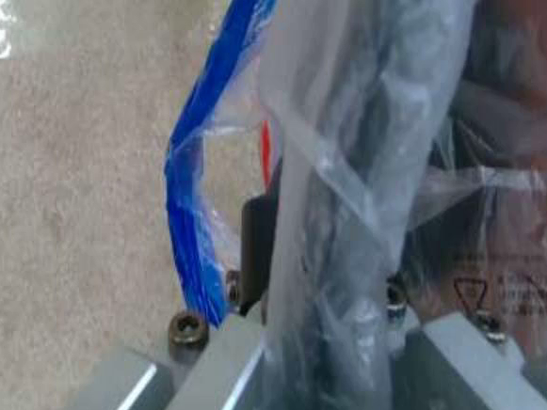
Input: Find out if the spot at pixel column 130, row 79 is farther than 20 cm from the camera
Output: Yes.
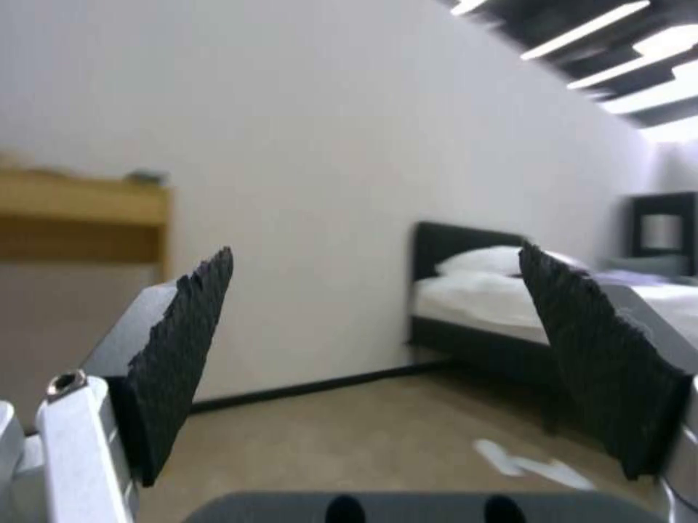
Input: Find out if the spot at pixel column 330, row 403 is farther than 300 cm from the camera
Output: No.
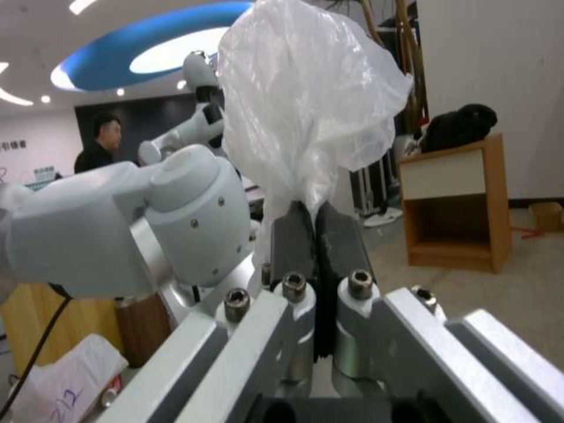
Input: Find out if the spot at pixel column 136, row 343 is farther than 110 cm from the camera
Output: Yes.
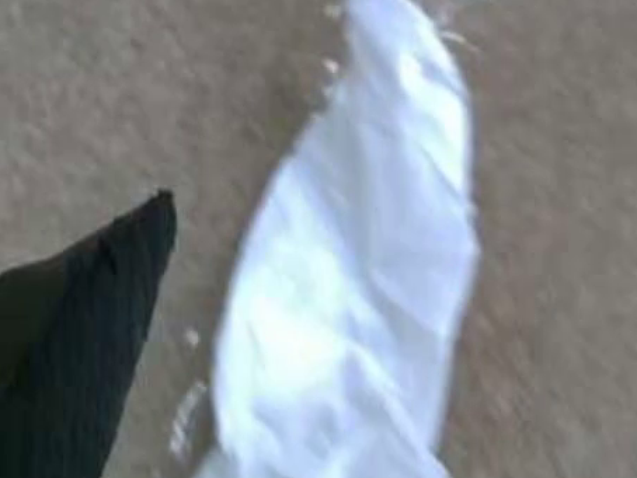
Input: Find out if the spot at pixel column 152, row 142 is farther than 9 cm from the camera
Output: Yes.
